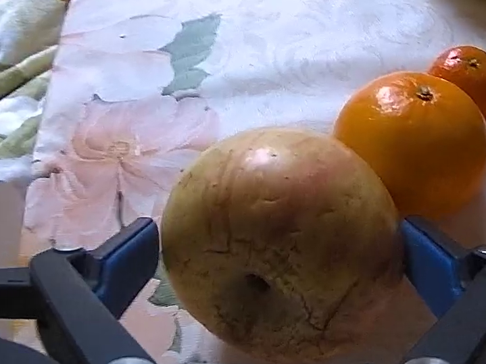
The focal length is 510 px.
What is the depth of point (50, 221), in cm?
19.6
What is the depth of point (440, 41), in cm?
25.6
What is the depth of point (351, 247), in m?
0.115
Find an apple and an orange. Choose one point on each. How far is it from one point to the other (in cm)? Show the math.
Apple: at (279, 226), depth ≈ 11.4 cm
Orange: at (418, 129), depth ≈ 16.1 cm
Difference in the image plane ≈ 5.0 cm
Depth difference = 16.1 - 11.4 = 4.7 cm
Straight-line distance = sqrt(difference in the image plane^2 + depth difference^2) = sqrt(5.0^2 + 4.7^2) = 6.9 cm
